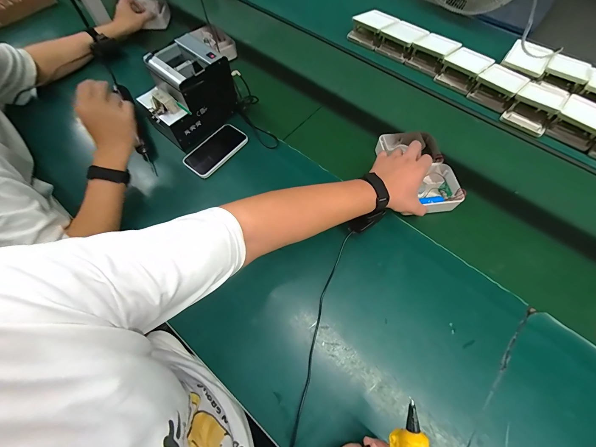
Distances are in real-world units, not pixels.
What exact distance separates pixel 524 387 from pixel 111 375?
1.840 feet

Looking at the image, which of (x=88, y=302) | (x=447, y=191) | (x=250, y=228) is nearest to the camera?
(x=88, y=302)

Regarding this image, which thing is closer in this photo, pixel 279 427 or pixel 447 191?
pixel 279 427

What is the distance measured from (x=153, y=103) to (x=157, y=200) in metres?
0.21

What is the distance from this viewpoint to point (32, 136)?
0.68 metres

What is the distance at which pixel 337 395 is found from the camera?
1.358ft

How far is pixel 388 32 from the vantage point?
77.5cm

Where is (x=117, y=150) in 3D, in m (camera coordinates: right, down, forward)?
(-0.391, -0.158, 0.573)

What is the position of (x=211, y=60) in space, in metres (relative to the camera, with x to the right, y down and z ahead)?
(-0.179, -0.338, 0.547)

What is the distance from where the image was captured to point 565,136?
2.094 feet

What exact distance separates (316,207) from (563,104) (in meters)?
0.71

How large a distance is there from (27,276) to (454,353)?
0.55 m

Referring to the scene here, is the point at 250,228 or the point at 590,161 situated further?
the point at 590,161

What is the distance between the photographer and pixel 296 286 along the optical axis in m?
0.49

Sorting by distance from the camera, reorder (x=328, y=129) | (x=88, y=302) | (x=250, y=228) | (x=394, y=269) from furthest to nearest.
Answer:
(x=328, y=129)
(x=394, y=269)
(x=250, y=228)
(x=88, y=302)

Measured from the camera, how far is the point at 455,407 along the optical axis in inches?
16.01

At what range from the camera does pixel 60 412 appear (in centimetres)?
17.3

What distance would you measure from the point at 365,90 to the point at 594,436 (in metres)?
1.22

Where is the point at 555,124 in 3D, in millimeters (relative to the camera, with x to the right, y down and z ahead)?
(628, -241, 644)

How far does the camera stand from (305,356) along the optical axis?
1.439ft

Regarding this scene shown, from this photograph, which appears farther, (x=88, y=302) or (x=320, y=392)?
(x=320, y=392)

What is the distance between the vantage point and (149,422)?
219 mm

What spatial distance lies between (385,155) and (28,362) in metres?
0.54
